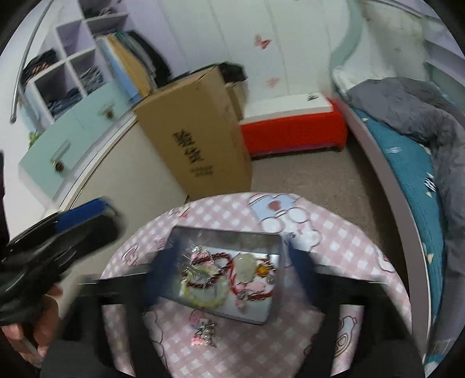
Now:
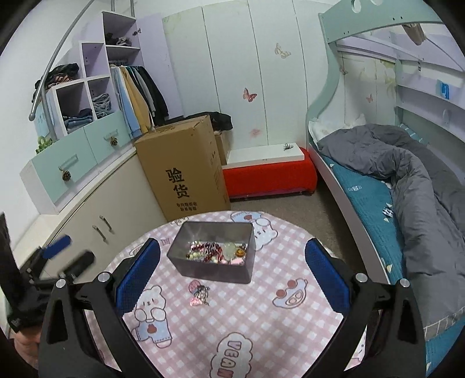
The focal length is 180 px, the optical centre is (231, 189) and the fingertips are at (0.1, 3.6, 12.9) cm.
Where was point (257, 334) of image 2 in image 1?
out of view
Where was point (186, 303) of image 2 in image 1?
[187, 341]
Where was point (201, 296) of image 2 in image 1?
[206, 334]
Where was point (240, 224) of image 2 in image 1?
[262, 235]
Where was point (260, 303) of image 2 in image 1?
[287, 352]
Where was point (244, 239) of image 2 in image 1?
[270, 248]
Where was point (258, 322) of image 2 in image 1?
[281, 375]
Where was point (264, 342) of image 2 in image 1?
out of view
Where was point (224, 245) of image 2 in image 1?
[239, 255]
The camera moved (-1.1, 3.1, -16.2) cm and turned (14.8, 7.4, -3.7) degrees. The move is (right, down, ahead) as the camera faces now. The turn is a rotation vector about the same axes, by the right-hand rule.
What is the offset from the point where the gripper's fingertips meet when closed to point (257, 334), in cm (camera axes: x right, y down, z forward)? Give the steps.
In image 1: out of view, so can't triangulate
Depth ≈ 20.4 cm
Right of the camera ≈ 3.9 cm
Down from the camera ≈ 22.0 cm
From the fingertips = (right, down, depth) − fingertips = (3.9, 22.0, 20.4) − (0.1, 3.6, 12.9) = (3.8, 18.4, 7.5) cm
Is that point where the fingertips would close? no
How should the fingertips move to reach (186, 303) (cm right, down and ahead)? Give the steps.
In image 1: (187, 341)
Lens distortion: too large to triangulate
Depth ≈ 26.7 cm
Right of the camera ≈ -8.1 cm
Down from the camera ≈ 20.5 cm
From the fingertips = (right, down, depth) − fingertips = (-8.1, 20.5, 26.7) − (0.1, 3.6, 12.9) = (-8.2, 16.9, 13.8) cm
Is that point where the fingertips would close? no
